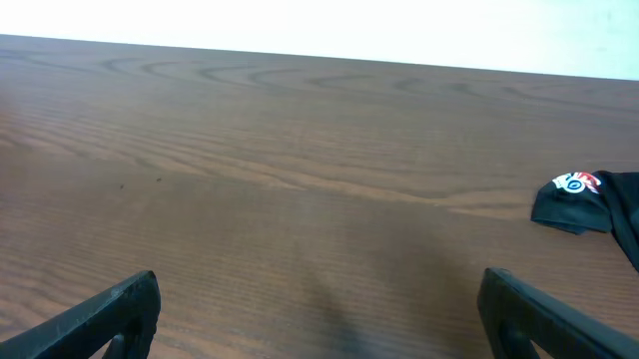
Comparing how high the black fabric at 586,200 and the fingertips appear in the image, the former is higher.
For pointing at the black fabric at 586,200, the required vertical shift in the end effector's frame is down.
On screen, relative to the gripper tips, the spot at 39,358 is lower.
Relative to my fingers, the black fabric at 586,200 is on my right.
